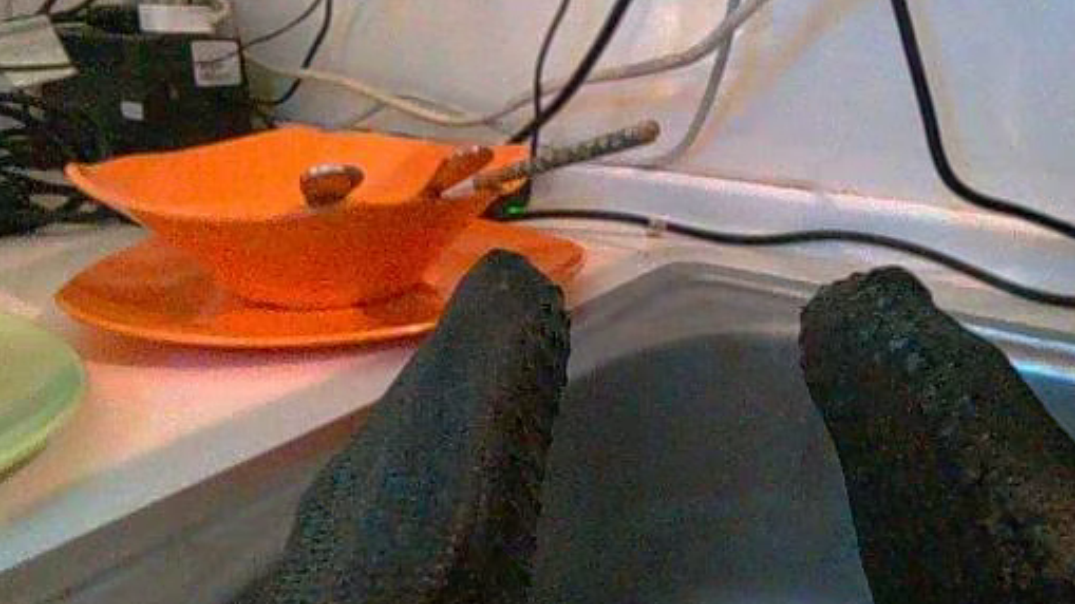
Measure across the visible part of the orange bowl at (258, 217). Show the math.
True size ~ 13.1 cm
Opposite edges: (131, 217), (472, 217)
Apparent size = 472 - 131 = 341 px
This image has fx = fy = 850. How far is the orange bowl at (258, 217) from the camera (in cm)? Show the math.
Depth = focal length * true size / apparent size = 850 * 13.1 / 341 = 32.7 cm
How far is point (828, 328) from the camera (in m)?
0.10
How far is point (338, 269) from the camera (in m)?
0.35
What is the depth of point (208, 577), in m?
0.21
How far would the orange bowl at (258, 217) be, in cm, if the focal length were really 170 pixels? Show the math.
Depth = focal length * true size / apparent size = 170 * 13.1 / 341 = 6.5 cm
